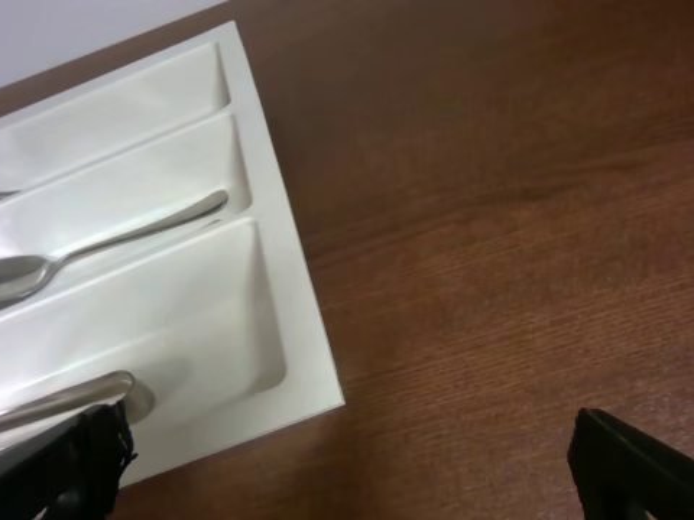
The depth of point column 126, row 191 is 12.4 in.
From the camera's viewpoint, the farther of point column 281, row 449 and point column 602, row 441 is point column 281, row 449.
Between point column 511, row 48 and point column 301, row 72, the one that comes first in depth is point column 511, row 48.
The actual distance between point column 651, row 224 and point column 511, row 48 is close to 7.2 in.
Point column 281, row 449 and point column 602, row 441 sit about 6.1 in from each other.
The depth of point column 651, row 224 is 9.1 in.
From the lens, point column 678, row 275 is about 8.4 in away.
